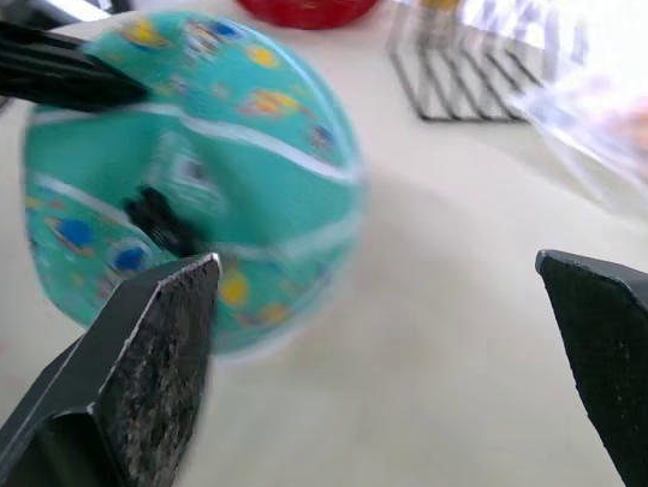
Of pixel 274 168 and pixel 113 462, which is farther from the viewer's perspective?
pixel 274 168

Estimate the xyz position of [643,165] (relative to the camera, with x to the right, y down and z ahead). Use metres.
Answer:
(0.260, -0.063, 0.371)

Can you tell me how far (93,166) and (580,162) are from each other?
367mm

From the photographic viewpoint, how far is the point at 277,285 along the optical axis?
0.667ft

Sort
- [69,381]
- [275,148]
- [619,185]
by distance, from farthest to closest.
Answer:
[619,185]
[275,148]
[69,381]

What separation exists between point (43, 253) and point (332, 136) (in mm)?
151

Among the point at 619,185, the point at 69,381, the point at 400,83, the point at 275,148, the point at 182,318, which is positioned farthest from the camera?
the point at 400,83

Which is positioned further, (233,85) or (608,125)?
(608,125)

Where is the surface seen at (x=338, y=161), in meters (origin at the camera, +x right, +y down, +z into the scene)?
(0.007, -0.037, 0.211)

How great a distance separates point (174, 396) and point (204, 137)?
0.16 metres

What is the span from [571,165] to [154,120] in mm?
335

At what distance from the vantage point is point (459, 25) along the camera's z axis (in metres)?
0.62

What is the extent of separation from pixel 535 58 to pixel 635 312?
0.59m

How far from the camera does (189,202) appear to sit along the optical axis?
22.3cm

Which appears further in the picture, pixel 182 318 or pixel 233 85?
pixel 233 85

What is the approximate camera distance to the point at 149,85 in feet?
0.78

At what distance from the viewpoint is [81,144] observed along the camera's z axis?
0.24 meters

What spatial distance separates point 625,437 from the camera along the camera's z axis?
0.07m

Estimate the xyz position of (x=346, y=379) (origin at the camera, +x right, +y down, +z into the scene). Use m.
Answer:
(0.013, 0.075, 0.260)

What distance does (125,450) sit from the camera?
61 mm

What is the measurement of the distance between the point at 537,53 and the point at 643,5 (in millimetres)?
145

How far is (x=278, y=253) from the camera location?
0.648ft

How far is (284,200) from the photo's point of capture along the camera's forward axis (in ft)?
0.65
